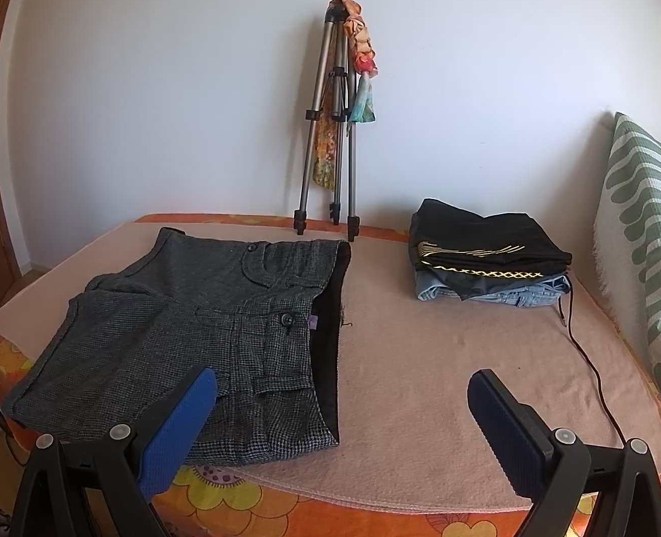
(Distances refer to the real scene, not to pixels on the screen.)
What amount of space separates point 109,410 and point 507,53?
2.848 feet

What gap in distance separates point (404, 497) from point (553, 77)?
0.798m

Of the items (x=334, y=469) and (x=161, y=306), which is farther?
(x=161, y=306)

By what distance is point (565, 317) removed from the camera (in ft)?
1.353

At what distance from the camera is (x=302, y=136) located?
2.133ft

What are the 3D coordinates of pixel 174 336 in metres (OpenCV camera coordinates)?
(-0.175, 0.075, 0.308)

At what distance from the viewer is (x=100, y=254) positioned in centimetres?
55.9

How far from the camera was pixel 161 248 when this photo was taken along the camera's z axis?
53.1 cm

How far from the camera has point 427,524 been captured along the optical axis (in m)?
0.166

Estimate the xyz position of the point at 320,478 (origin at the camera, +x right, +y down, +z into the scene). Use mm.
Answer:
(-9, 166, 204)

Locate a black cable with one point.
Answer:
(587, 358)

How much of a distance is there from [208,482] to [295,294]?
0.810ft

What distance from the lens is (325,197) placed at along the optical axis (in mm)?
702

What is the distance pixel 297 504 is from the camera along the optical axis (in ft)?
0.605

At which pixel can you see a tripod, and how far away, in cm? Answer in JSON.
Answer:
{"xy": [338, 103], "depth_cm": 53.8}

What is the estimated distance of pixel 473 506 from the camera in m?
0.173

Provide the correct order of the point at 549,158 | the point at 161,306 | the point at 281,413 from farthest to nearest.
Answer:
the point at 549,158 > the point at 161,306 > the point at 281,413

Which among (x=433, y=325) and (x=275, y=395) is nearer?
(x=275, y=395)

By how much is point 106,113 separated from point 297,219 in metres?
0.760
